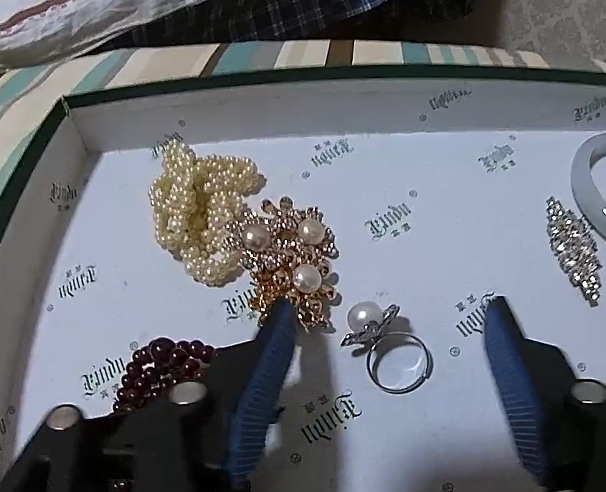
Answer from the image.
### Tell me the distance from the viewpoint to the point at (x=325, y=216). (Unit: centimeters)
That's 16.6 cm.

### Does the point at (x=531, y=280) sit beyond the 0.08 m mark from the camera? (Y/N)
Y.

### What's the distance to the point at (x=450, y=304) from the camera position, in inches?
The point at (x=450, y=304) sits about 5.5 in away.

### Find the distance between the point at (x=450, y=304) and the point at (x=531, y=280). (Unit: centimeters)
Around 3.2 cm.

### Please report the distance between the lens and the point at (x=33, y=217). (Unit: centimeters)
That's 16.0 cm.

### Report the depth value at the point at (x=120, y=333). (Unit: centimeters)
Estimated at 14.6 cm.

